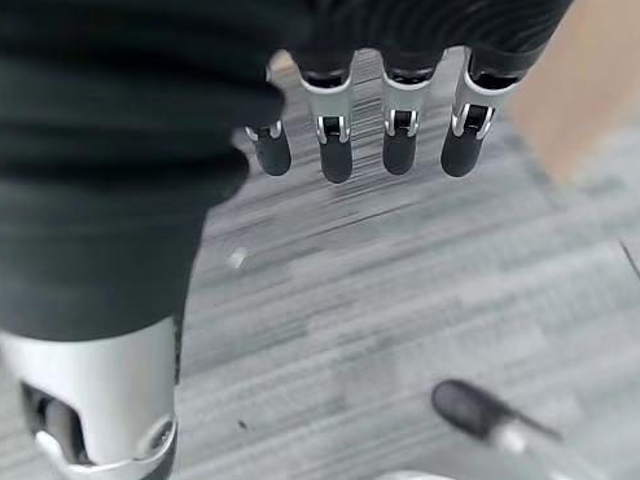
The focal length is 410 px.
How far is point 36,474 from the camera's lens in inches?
22.02

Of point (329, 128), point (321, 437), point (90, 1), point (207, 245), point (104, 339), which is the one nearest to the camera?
point (90, 1)

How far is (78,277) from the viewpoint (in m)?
0.06

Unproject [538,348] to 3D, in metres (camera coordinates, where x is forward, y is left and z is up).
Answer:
(0.592, -0.319, -0.159)

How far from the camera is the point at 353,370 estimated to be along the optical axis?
59.0cm

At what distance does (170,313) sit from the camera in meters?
0.08

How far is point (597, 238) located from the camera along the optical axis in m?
0.64

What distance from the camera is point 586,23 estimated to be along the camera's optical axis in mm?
504

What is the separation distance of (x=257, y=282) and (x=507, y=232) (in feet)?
1.32

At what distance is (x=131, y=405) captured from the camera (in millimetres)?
80

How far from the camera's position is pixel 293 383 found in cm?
58.7

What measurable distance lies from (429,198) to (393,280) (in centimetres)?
15.2

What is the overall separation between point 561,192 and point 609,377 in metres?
0.29

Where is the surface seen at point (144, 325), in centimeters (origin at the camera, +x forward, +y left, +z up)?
(7.3, 3.2, -1.5)

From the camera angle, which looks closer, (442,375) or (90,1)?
(90,1)

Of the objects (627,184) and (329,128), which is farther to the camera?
(627,184)

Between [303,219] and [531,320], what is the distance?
38.0cm

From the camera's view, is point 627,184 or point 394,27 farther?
point 627,184

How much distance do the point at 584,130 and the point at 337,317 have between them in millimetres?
422

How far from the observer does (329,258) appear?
64.8 cm

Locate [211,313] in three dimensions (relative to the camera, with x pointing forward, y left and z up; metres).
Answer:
(0.625, 0.167, -0.114)

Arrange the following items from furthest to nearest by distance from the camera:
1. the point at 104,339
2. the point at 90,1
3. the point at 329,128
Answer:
the point at 329,128
the point at 104,339
the point at 90,1

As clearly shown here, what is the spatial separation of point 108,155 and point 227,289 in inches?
23.70
